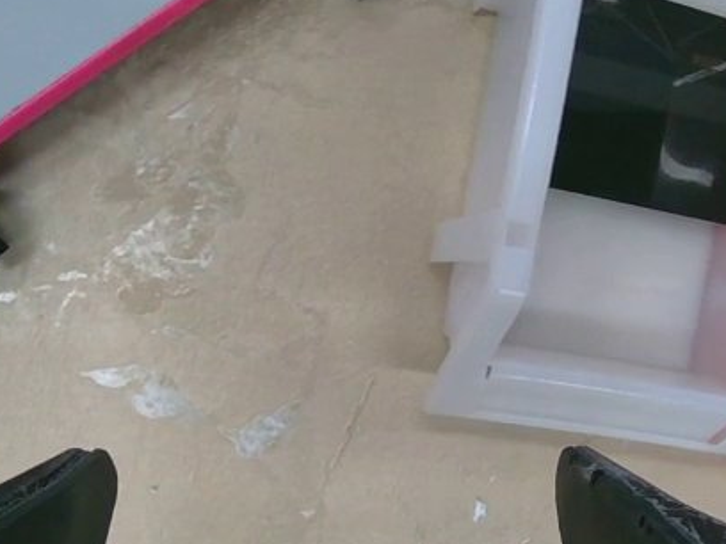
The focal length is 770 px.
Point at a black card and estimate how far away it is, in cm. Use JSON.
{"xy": [655, 109], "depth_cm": 27.2}
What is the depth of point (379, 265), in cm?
27.3
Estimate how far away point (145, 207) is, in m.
0.258
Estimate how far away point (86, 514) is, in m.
0.132
